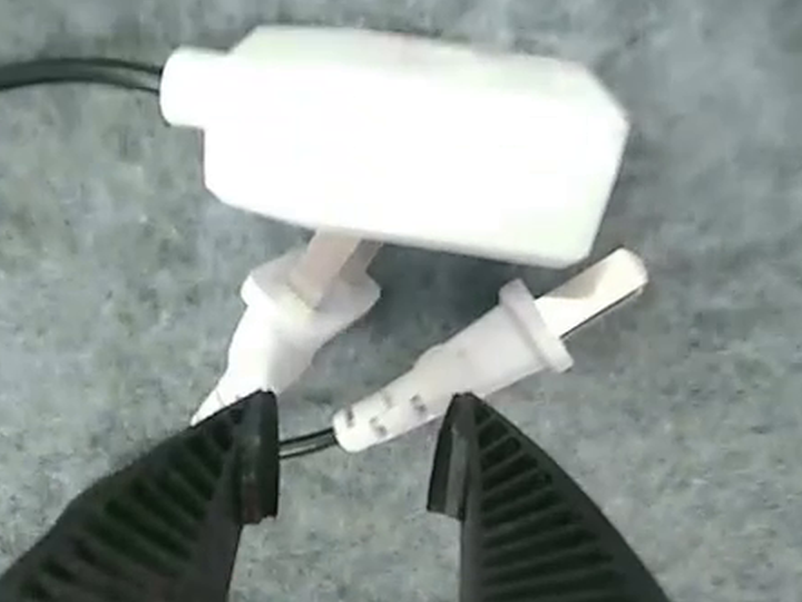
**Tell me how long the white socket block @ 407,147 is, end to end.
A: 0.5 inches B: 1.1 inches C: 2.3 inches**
C: 2.3 inches

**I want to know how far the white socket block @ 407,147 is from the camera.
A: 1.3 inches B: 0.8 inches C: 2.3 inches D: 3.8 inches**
D: 3.8 inches

